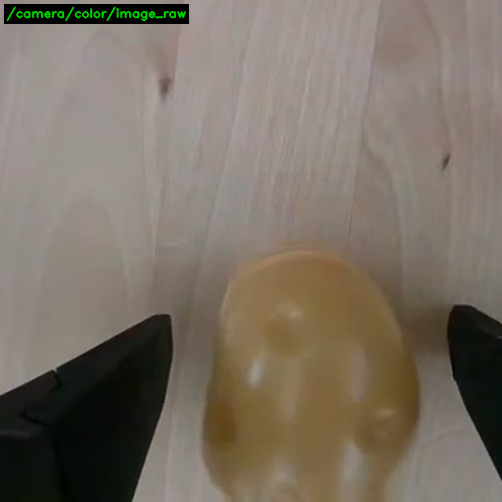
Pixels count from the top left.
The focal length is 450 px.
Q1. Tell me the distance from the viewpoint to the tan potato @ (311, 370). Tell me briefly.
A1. From the viewpoint of this photo, the tan potato @ (311, 370) is 9.4cm away.

